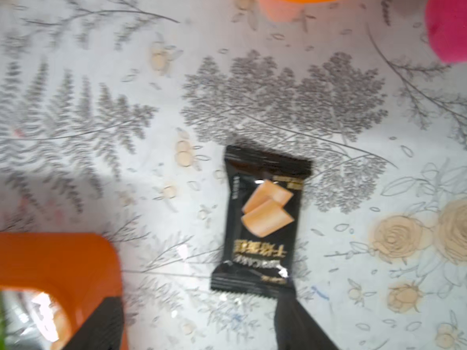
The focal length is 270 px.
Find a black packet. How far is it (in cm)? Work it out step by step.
Location: (254, 269)
Endpoints: (251, 293), (269, 153)
Size in the image = √((269 − 251)² + (293 − 153)²) = 141 px
True size ≈ 8.3 cm
Distance from the camera = focal length × true size / size in the image = 270 × 8.3 / 141 = 15.9 cm
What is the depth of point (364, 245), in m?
0.169
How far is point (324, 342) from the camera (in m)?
0.071
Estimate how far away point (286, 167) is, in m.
0.160
